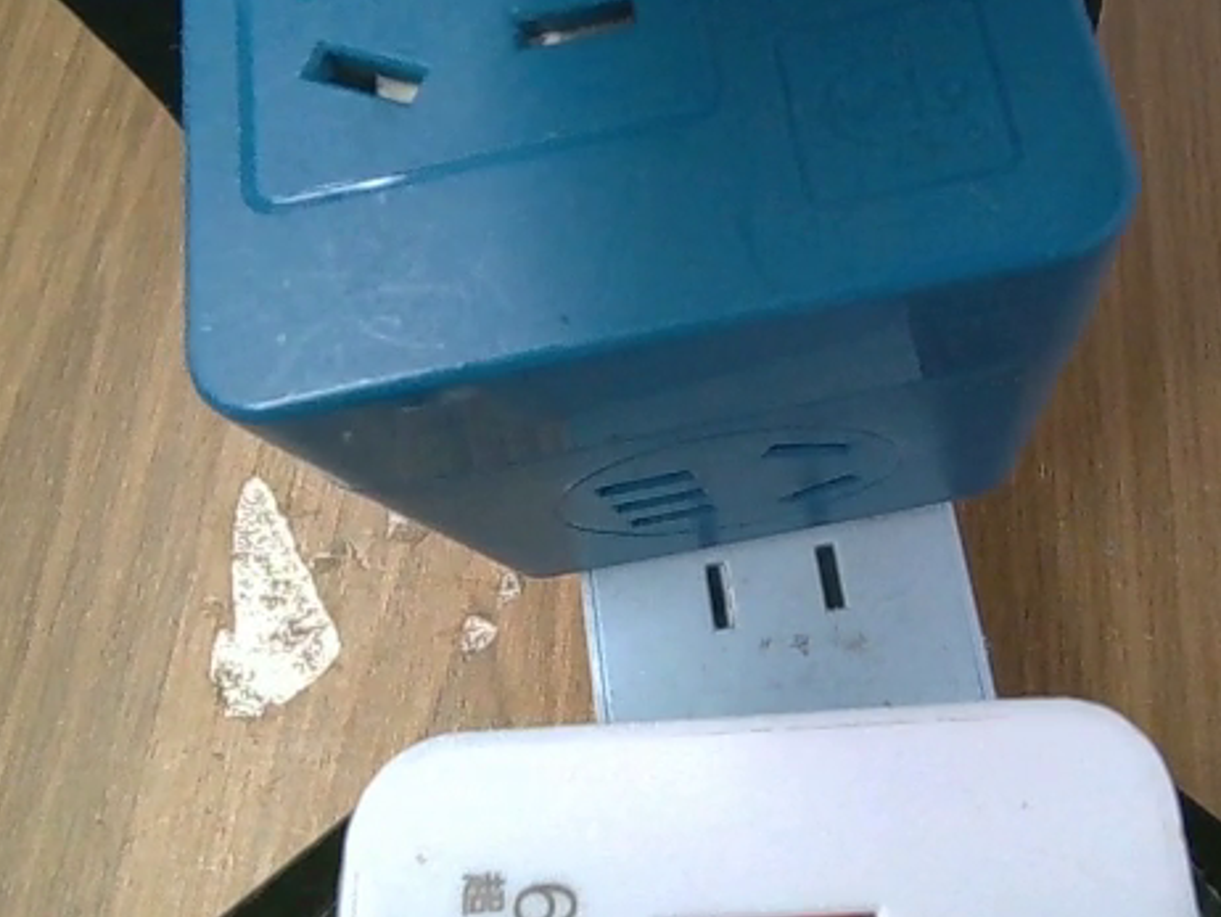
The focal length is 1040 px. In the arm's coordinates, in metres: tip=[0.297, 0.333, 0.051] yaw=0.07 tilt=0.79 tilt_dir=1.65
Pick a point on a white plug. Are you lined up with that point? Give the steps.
White plug: at (923, 894)
Going straight down, the gripper lands at: (770, 806)
Error right in the image: about 0.010 m
Error up in the image: about -0.005 m
Image right, in the arm's axes = (cos(yaw), sin(yaw)) = (cos(0.07), sin(0.07)) = (0.998, 0.070)
Image up, in the arm's axes = (-sin(yaw), cos(yaw)) = (-0.070, 0.998)
Move = error right * image right + error up * image up = 0.010 * (0.998, 0.070) + (-0.005) * (-0.070, 0.998) = (0.010, -0.004) m
New position = tip + move = (0.297, 0.333) + (0.010, -0.004) = (0.307, 0.329) m
Distance to move = sqrt(0.010^2 + (-0.004)^2) = 0.011 m
Lined up (within 0.02 m)? 0.011 < 0.02, so yes
